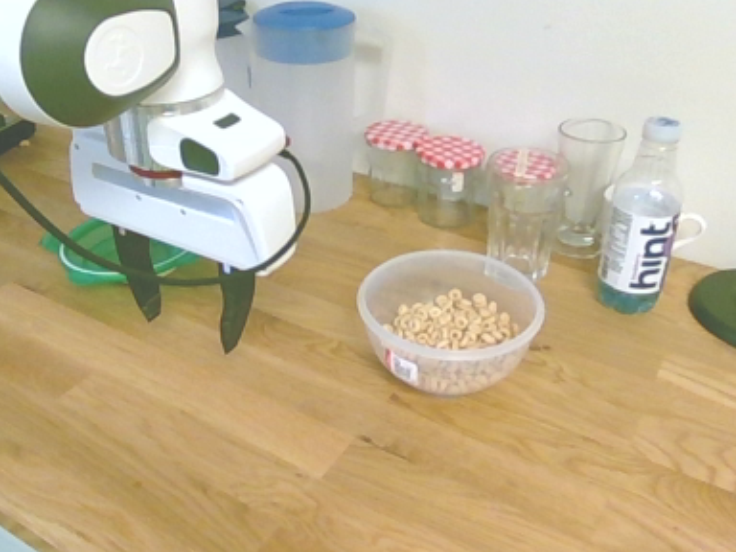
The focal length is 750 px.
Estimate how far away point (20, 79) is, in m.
0.40
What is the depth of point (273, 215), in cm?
53.3
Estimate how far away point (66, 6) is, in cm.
39.6
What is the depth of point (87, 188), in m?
0.61
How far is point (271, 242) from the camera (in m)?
0.54
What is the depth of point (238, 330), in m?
0.62
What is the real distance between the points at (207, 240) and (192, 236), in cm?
1.5
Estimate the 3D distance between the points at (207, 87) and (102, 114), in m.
0.10
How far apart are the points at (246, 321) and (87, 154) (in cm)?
18.3
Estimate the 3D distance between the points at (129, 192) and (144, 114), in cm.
10.0
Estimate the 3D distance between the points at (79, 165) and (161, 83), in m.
0.18
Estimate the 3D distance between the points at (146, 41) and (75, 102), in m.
0.06
